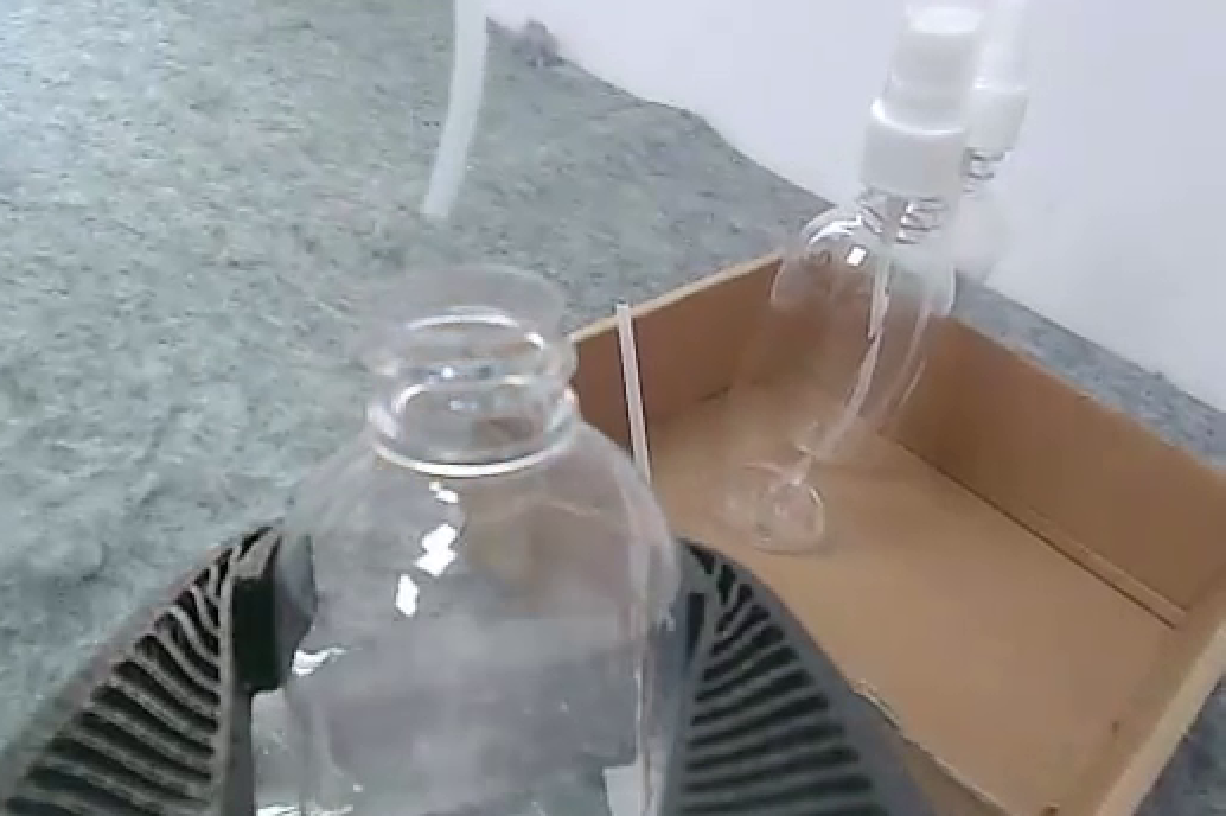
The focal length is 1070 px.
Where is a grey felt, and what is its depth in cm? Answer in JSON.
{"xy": [65, 181], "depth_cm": 39.2}
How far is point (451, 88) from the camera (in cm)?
52.5
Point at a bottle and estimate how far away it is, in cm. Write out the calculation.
Pixel: (864, 283)
Edge pixels: (793, 242), (944, 317)
Apparent span = √((944 − 793)² + (317 − 242)²) = 169 px
Physical span ≈ 4.1 cm
Depth = focal length × physical span ÷ apparent span = 1070 × 4.1 ÷ 169 = 26.0 cm
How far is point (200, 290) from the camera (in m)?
0.35
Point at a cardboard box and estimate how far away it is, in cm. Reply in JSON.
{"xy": [1018, 587], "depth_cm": 31.0}
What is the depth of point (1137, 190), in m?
0.42
